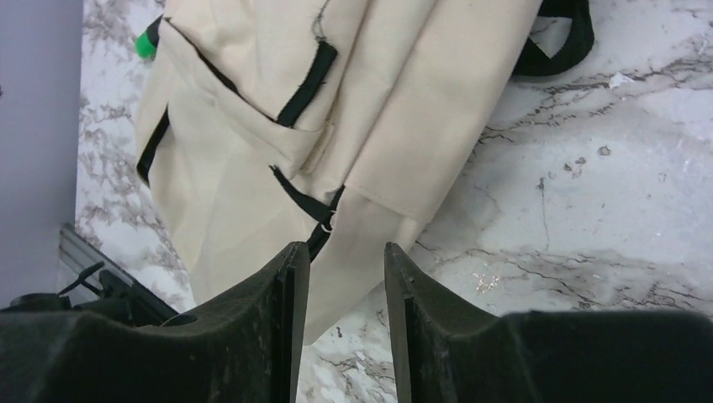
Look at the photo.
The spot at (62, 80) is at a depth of 611 millimetres.
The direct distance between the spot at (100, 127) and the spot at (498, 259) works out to 606 millimetres.
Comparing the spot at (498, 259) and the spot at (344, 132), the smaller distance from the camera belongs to the spot at (344, 132).
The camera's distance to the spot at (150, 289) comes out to 491 millimetres.
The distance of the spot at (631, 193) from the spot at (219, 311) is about 208 millimetres.
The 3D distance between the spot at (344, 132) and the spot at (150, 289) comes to 432 millimetres.
